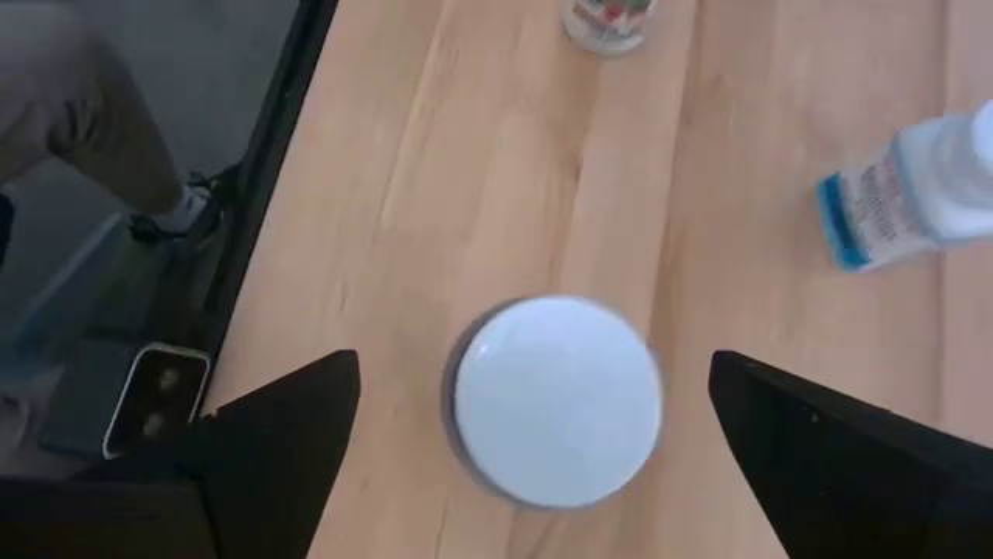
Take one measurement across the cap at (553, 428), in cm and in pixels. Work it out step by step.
True span ≈ 4.9 cm
Edge pixels: (553, 295), (553, 508)
Span in the image = 508 − 295 = 213 px
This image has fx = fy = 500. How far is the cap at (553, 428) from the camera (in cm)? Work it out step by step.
Distance = focal length × true span / span in the image = 500 × 4.9 / 213 = 11.5 cm
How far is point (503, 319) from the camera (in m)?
0.122
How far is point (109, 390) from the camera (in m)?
0.177
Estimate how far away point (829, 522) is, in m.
0.075
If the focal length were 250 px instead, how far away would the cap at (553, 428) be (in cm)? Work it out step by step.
Distance = focal length × true span / span in the image = 250 × 4.9 / 213 = 5.8 cm
